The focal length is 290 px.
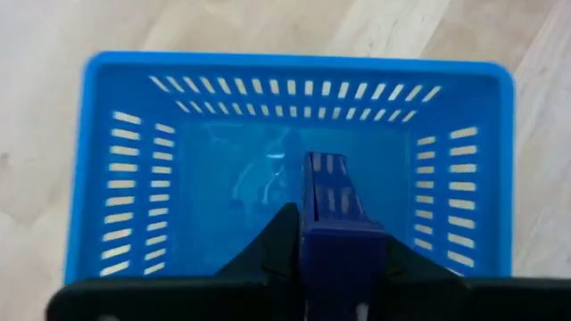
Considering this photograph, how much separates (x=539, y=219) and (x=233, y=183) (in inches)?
6.41

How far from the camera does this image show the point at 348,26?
0.530 ft

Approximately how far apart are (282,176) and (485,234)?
0.093m

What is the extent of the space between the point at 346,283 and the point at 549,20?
0.622 ft

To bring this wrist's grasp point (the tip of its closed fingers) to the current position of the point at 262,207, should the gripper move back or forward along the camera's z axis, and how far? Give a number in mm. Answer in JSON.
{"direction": "forward", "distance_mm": 46}

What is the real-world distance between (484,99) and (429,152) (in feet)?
0.128

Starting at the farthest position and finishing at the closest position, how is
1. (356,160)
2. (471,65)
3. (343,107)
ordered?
(356,160), (343,107), (471,65)

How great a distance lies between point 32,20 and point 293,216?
203 millimetres

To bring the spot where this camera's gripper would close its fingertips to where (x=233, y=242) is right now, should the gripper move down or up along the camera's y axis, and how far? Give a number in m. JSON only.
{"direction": "down", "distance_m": 0.023}

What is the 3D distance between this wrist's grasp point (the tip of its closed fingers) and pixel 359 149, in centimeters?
5.9

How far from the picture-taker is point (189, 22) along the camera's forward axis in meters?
0.167

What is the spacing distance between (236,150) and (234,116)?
0.060 ft

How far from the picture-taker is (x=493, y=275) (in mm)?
98

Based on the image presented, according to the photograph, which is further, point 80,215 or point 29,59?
point 29,59

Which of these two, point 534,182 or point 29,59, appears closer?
point 534,182

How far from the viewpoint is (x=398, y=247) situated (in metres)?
0.071

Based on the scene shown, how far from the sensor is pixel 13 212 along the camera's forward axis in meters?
0.167

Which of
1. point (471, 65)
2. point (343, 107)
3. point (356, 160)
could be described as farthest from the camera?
point (356, 160)

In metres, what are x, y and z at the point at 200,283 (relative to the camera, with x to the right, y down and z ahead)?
(-0.011, 0.015, 0.035)

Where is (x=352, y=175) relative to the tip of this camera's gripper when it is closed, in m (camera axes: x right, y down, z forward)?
(0.024, -0.013, 0.044)

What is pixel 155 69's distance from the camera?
4.34 inches

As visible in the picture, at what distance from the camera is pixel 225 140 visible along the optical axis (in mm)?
159

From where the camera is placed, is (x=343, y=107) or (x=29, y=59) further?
(x=29, y=59)

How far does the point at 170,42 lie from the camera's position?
16.7 cm

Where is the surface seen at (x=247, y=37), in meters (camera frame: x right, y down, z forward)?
(-0.023, -0.072, 0.164)

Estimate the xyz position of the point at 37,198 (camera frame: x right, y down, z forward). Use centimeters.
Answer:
(-14.5, 2.0, 16.7)

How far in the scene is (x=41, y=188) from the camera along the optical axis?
0.167 m
